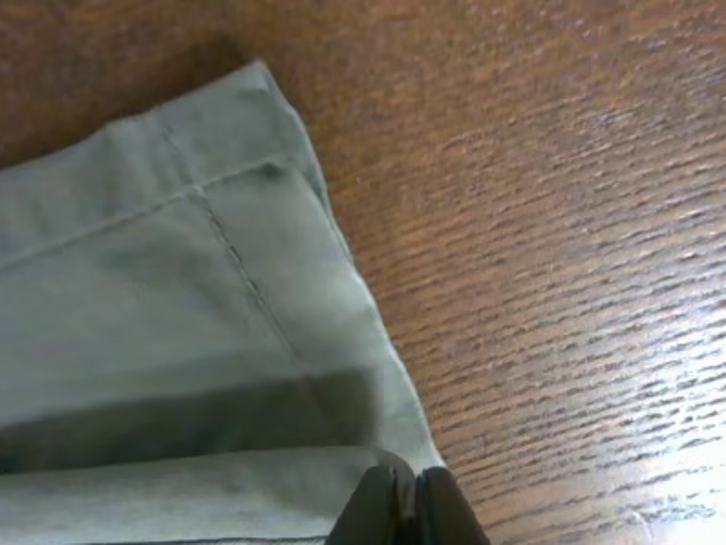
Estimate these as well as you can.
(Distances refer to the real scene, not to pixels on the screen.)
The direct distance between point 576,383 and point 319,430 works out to 50 millimeters.
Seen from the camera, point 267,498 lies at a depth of 112 millimeters.
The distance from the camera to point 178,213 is 100 millimeters.
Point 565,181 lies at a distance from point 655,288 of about 26 millimeters.
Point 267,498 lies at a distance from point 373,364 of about 33 millimeters.
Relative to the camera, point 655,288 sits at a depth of 106 millimeters.
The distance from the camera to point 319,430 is 109 millimeters.
